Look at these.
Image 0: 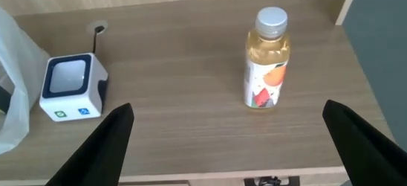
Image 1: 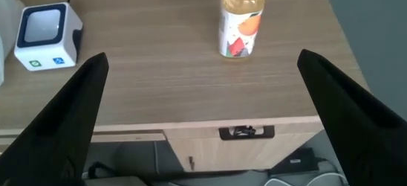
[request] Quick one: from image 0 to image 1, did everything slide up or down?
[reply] Up
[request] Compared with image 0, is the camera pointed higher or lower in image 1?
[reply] Lower
